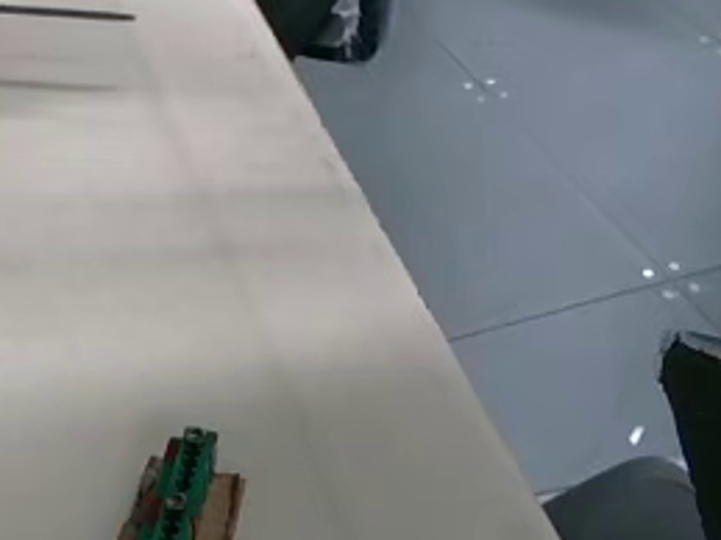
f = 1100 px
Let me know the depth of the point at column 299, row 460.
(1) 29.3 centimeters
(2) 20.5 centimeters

1

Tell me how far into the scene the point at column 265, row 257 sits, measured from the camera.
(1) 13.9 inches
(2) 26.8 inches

1

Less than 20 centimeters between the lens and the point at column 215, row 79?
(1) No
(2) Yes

1

